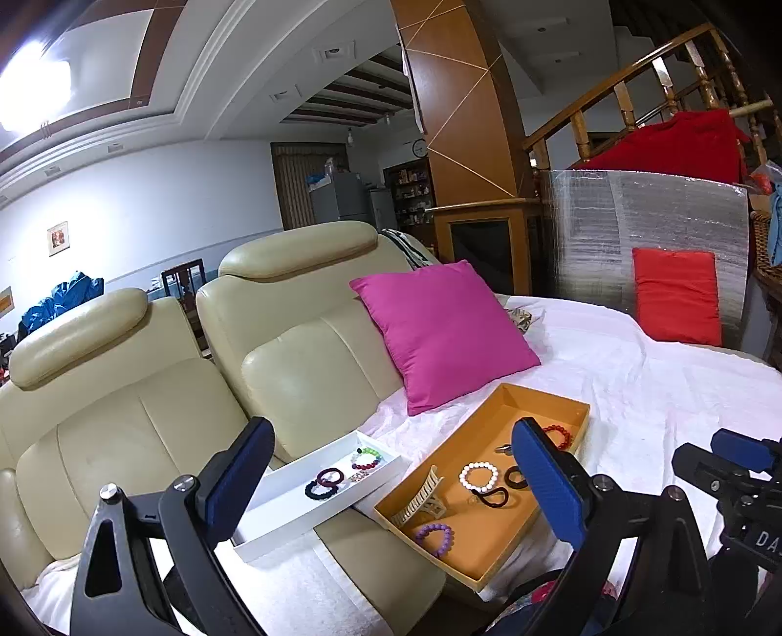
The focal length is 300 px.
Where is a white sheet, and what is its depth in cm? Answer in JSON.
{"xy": [641, 374], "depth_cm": 56.7}
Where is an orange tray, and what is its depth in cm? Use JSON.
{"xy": [487, 535], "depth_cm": 35.3}
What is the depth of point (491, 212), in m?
1.073
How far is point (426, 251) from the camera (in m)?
1.210
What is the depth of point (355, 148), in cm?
496.8
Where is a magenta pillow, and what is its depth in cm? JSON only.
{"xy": [449, 336], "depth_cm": 68.1}
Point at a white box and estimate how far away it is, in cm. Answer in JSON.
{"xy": [281, 513], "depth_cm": 43.3}
